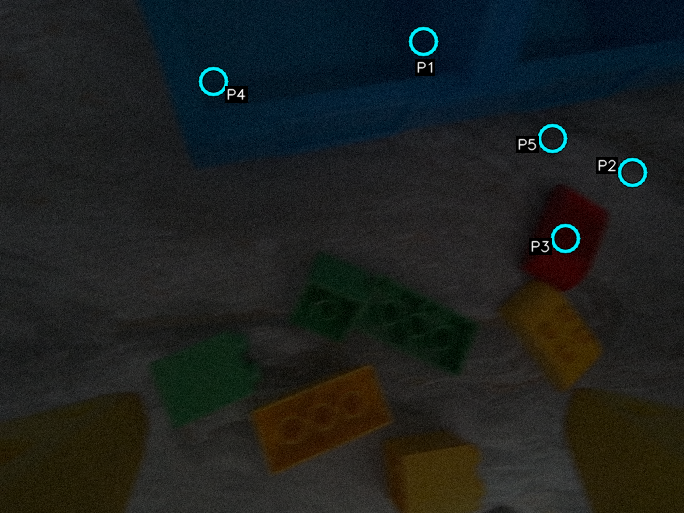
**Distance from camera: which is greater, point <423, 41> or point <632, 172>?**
point <632, 172>

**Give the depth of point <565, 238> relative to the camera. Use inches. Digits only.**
9.9

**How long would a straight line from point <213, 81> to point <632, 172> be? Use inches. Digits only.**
11.4

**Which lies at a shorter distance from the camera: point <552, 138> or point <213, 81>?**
point <213, 81>

